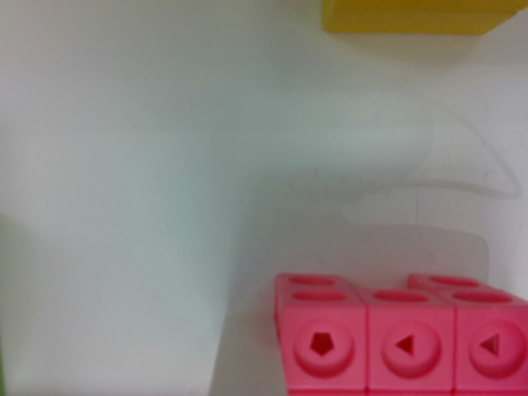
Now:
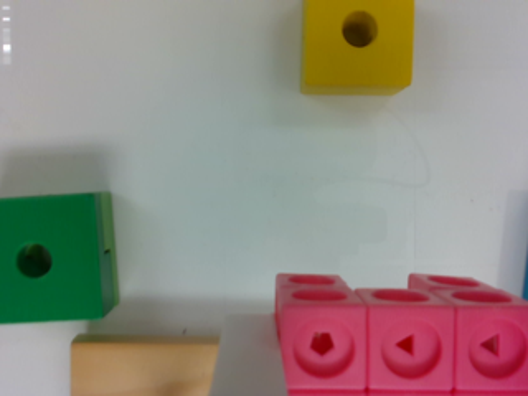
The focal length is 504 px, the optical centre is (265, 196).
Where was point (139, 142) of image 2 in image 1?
[43, 118]
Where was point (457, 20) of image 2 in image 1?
out of view
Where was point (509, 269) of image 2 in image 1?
out of view
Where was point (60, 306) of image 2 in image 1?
out of view
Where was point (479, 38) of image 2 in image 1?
out of view
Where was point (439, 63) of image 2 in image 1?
out of view
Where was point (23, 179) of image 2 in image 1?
out of view
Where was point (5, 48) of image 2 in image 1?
out of view
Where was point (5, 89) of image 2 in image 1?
out of view
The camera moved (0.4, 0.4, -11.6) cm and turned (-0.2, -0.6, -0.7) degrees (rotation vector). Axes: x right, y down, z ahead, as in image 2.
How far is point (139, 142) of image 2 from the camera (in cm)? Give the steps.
Match in image 1: (43, 118)
Lens distortion: small
Without the rotation = (43, 118) rotated by (0.2, 0.6, 0.7) degrees = (50, 114)
Shift in x = 50 - 139 = -89 px
Pixels from centre = 50 - 265 = -215 px
Depth = (focal length · move right - pixels from centre · move ahead) / shift = (504 · 0.4 - (-215) · (-11.6)) / (-89) = (201.6 - 2494) / (-89) = -2292.4 / (-89) = 25.8 cm
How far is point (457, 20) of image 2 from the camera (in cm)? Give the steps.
Match in image 1: out of view, so can't triangulate
Depth ≈ 26.2 cm
